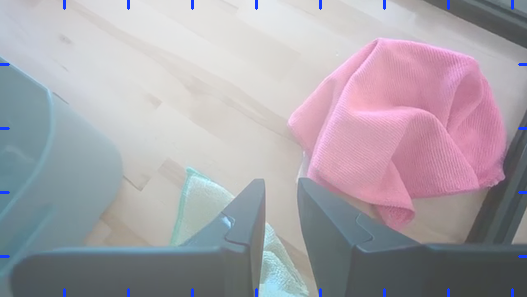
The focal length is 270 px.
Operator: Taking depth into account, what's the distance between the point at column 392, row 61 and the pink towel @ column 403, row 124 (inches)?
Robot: Going straight from the point at column 392, row 61 to the pink towel @ column 403, row 124 covers 2.3 inches.
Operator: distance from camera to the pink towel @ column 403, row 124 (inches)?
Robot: From the lens, the pink towel @ column 403, row 124 is about 8.9 inches away.
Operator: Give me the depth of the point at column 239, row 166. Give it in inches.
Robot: Looking through the camera, the point at column 239, row 166 is about 10.6 inches away.
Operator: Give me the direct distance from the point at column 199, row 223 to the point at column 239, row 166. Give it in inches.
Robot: The point at column 199, row 223 and the point at column 239, row 166 are 2.6 inches apart.
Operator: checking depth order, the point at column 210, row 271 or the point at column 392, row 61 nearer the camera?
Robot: Of the point at column 392, row 61 and the point at column 210, row 271, the one nearer the lens is the point at column 210, row 271.
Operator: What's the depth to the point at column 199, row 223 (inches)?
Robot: Measured from the camera, the point at column 199, row 223 is 9.8 inches away.
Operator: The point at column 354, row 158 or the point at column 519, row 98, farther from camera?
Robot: Of the point at column 354, row 158 and the point at column 519, row 98, the one sitting further away is the point at column 519, row 98.
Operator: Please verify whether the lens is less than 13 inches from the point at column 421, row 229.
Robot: yes
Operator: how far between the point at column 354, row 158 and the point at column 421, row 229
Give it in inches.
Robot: Straight-line distance, the point at column 354, row 158 to the point at column 421, row 229: 3.9 inches.
